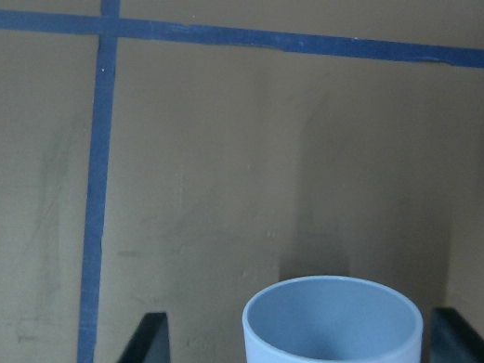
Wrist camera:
the cup at 320,330 lateral position vs fingertips: 0.017 m to the right
the cup at 320,330 forward separation from fingertips along the gripper's pointing direction: 0.066 m
the cup at 320,330 vert. offset from the tool axis, wrist cam: 0.038 m down
